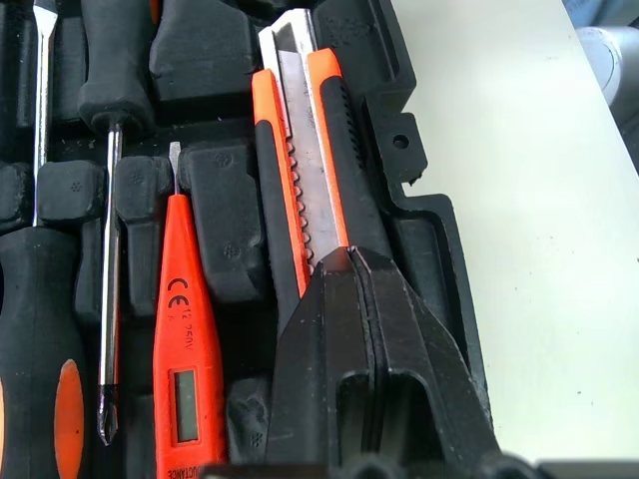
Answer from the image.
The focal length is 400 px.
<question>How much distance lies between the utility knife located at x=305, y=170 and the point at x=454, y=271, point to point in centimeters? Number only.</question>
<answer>5.0</answer>
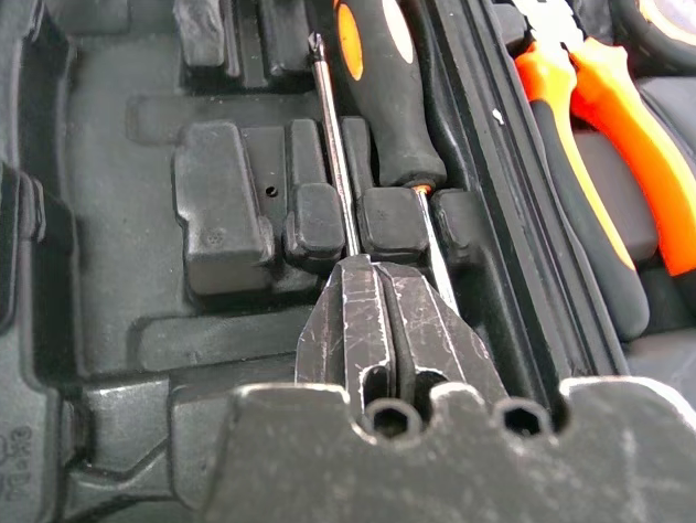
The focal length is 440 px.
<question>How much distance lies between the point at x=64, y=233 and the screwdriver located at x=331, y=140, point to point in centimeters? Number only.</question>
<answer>7.6</answer>
